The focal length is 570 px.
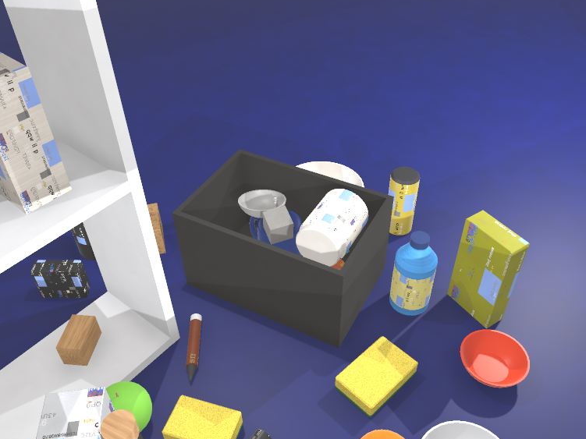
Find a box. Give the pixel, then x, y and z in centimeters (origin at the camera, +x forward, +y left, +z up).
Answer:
[486, 267], at (87.4, -30.0, -7.5)

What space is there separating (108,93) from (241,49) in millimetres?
1176

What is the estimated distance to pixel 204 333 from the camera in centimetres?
93.6

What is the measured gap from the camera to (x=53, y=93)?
699 millimetres

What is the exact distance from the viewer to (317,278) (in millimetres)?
826

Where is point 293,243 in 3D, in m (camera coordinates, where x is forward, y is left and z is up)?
(0.973, -0.001, -0.042)

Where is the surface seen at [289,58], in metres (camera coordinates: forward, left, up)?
(1.684, 0.009, 0.480)

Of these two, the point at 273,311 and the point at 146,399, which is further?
the point at 273,311

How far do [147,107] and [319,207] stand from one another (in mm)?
770

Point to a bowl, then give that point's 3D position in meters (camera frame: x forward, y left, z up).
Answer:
[495,358], at (0.884, -0.318, -0.219)

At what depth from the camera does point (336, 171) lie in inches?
47.13

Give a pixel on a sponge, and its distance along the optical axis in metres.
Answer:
(375, 376), 0.837 metres

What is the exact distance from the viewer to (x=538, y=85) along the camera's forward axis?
60.53 inches

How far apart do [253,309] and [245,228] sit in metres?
0.212

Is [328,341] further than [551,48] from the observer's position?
No

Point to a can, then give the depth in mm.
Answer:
(403, 199), 1037 mm

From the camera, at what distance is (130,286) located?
2.947 feet

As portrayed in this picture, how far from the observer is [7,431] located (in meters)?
0.795

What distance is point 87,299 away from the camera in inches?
39.19

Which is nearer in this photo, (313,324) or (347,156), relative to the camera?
(313,324)

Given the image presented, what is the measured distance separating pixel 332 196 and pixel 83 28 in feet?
1.527
